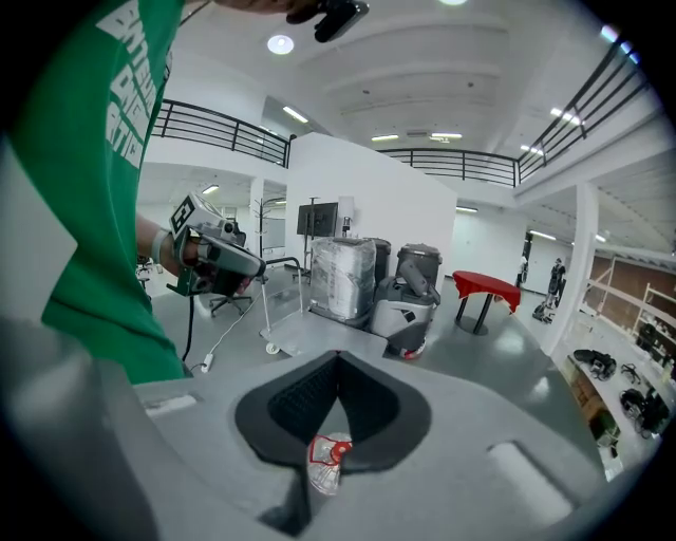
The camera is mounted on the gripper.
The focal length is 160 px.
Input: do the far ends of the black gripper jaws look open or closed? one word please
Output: closed
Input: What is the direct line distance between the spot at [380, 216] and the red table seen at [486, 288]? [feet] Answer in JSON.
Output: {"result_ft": 6.7}
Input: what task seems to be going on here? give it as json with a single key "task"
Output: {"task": "handling a small object with a gripper"}
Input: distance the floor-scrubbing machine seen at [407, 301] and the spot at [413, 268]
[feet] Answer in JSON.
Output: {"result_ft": 1.2}
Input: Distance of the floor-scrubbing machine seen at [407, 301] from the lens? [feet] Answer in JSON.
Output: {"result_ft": 4.3}
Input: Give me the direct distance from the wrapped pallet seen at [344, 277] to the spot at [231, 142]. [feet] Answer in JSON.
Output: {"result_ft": 12.1}
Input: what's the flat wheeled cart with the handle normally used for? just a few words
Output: moving heavy things around
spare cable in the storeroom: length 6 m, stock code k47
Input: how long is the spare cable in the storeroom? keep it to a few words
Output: 6 m long
